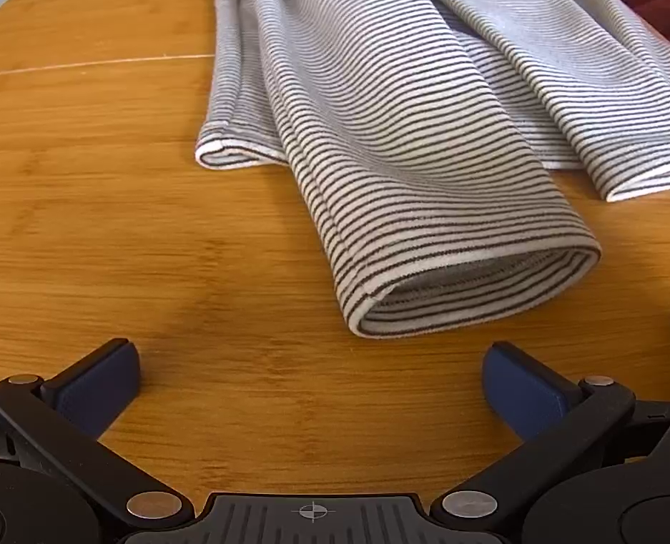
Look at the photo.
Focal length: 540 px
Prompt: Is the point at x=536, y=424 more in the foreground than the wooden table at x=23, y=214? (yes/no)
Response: Yes

